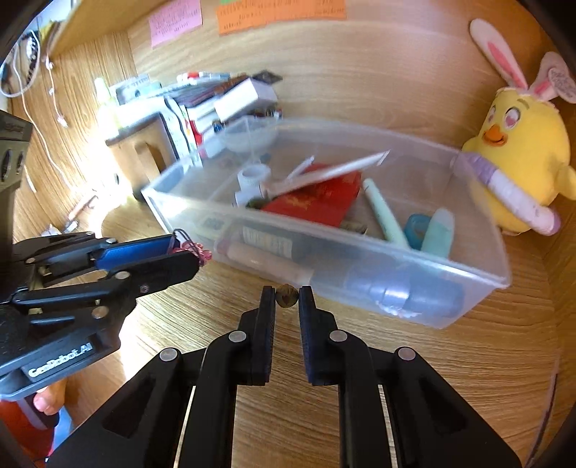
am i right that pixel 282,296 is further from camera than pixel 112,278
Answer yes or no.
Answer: Yes
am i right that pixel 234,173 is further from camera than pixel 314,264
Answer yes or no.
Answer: Yes
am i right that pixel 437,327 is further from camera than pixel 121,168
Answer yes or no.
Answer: No
